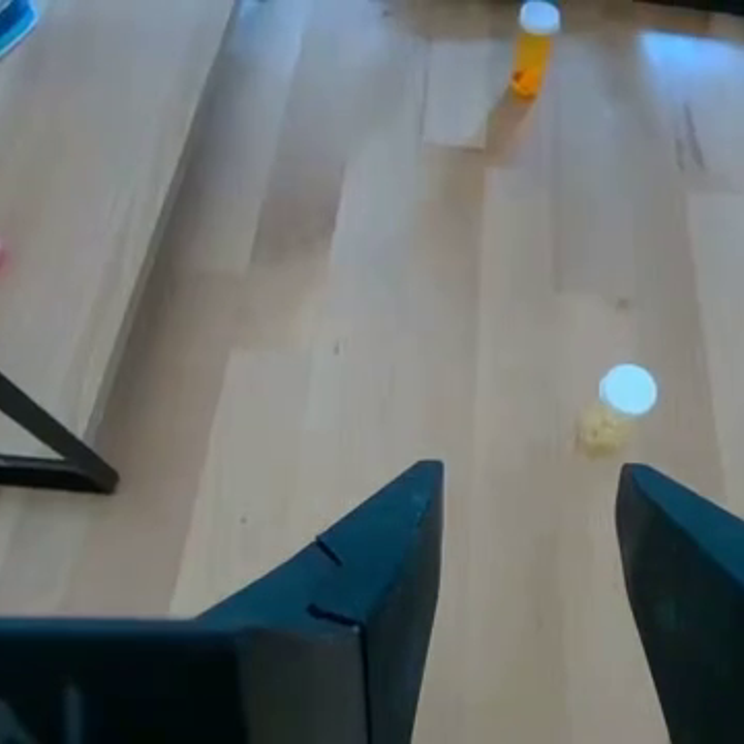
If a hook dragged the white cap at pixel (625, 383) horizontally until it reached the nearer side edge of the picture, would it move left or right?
right

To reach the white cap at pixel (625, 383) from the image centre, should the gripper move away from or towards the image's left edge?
away from

